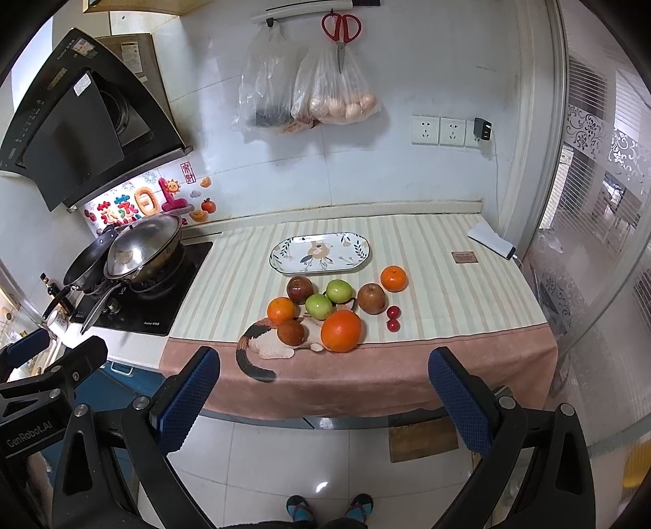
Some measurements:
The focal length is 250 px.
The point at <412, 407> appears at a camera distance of 51 centimeters.
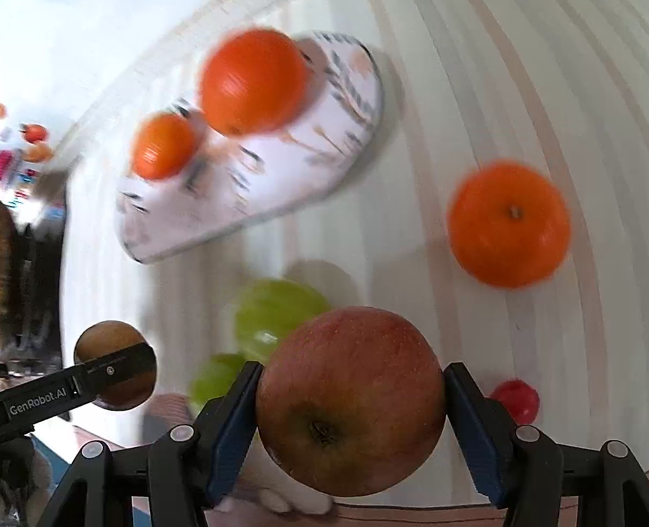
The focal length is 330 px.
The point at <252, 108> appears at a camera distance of 19 centimeters.
